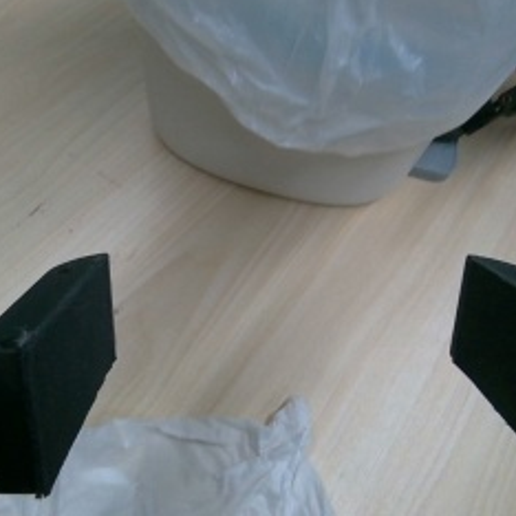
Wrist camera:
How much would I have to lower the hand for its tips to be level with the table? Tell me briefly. The tool tip's height over the table is 14.9 centimeters.
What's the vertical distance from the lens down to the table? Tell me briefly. The camera is 25.1 centimeters above the table.
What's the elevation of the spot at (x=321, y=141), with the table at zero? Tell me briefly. Measured up from the table, the spot at (x=321, y=141) is at 10.6 centimeters.
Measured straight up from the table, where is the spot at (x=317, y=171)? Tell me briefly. Relative to the table, the height of the spot at (x=317, y=171) is 3.8 centimeters.
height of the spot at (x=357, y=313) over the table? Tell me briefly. The spot at (x=357, y=313) is 0.0 centimeters above the table.
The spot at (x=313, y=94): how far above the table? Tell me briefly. Measured up from the table, the spot at (x=313, y=94) is at 12.9 centimeters.
